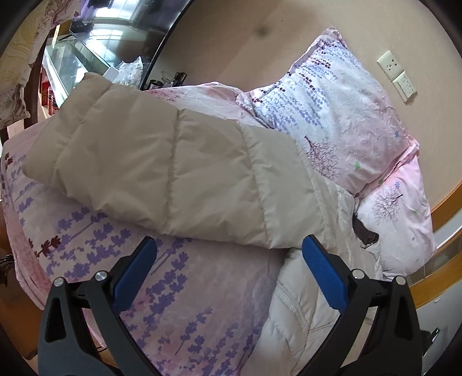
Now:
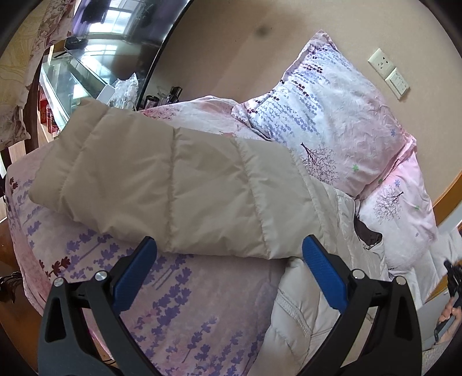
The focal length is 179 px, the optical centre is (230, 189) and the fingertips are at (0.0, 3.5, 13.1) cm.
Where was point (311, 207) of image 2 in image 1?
[313, 199]
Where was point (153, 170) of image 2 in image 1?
[155, 147]
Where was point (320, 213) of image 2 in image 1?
[323, 205]
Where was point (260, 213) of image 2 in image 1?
[263, 200]
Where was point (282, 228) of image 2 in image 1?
[284, 217]
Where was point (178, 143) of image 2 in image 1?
[182, 123]
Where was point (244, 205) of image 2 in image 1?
[247, 190]
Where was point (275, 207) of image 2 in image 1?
[278, 195]
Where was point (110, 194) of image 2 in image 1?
[108, 170]
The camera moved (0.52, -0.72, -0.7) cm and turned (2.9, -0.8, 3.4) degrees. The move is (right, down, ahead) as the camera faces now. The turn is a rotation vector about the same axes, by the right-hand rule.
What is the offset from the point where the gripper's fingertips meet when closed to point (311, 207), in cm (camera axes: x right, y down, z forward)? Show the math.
In image 1: (313, 199)
Lens distortion: small
Without the rotation = (313, 199) rotated by (-2.9, 0.8, -3.4) degrees = (317, 203)
Shift in x = 317 - 311 = 6 px, too small to triangulate
Estimated depth ≈ 22.4 cm
Right of the camera ≈ 11.0 cm
Down from the camera ≈ 2.5 cm
From the fingertips = (right, down, depth) - fingertips = (11.0, 2.5, 22.4) - (0.0, 3.5, 13.1) = (11.0, -1.0, 9.3) cm
Between the fingers? no
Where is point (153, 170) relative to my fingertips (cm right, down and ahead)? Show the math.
In image 1: (155, 147)
Lens distortion: small
Without the rotation = (155, 147) rotated by (-2.9, 0.8, -3.4) degrees = (157, 161)
Shift in y = 161 - 170 = -9 px, too small to triangulate
Estimated depth ≈ 15.1 cm
Right of the camera ≈ -7.0 cm
Down from the camera ≈ -1.8 cm
From the fingertips = (right, down, depth) - fingertips = (-7.0, -1.8, 15.1) - (0.0, 3.5, 13.1) = (-7.0, -5.3, 2.0) cm
Between the fingers? no
